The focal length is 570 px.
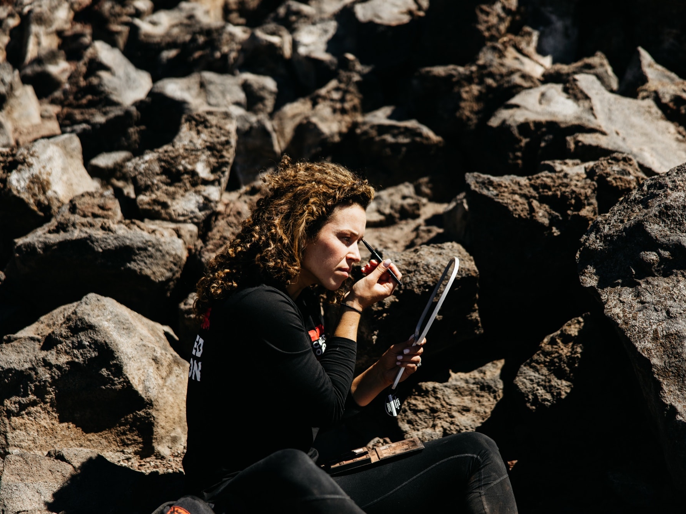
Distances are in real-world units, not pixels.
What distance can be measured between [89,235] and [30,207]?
90 centimetres

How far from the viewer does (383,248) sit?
11.9ft

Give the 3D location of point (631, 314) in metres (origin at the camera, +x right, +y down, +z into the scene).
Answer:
(1.40, 0.28, 2.73)

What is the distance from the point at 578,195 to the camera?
3525 mm

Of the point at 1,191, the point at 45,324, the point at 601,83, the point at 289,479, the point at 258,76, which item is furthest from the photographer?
the point at 258,76

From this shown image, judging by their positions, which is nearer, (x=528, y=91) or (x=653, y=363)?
(x=653, y=363)

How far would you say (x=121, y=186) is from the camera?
505cm

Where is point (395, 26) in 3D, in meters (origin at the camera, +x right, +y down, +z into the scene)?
(0.57, -2.53, 6.22)

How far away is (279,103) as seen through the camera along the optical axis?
6261 millimetres

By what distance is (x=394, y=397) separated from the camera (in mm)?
2635

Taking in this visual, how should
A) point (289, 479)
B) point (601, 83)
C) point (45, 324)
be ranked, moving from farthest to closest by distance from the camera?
point (601, 83) → point (45, 324) → point (289, 479)

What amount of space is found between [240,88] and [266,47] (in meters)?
0.69

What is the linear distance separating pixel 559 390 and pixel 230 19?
682cm

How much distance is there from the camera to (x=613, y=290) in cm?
285

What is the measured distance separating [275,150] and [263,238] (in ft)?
10.4

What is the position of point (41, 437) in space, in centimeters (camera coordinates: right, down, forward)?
(-170, 102, 325)

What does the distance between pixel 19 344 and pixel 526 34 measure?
5424 mm

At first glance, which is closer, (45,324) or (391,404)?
(391,404)

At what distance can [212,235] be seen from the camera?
4.24m

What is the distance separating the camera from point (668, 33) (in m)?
5.35

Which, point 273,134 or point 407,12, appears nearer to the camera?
point 273,134

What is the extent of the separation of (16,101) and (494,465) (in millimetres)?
6130

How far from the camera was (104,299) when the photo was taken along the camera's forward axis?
358 centimetres
